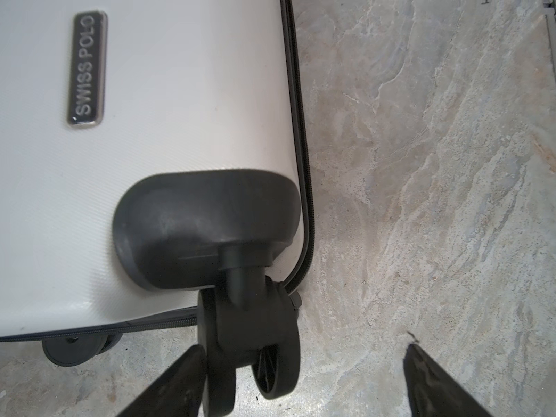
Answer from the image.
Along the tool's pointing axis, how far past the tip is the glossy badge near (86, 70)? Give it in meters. Looks like 0.073 m.
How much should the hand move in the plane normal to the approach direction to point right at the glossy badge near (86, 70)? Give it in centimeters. Shift 10.1 cm left and 9.9 cm up.
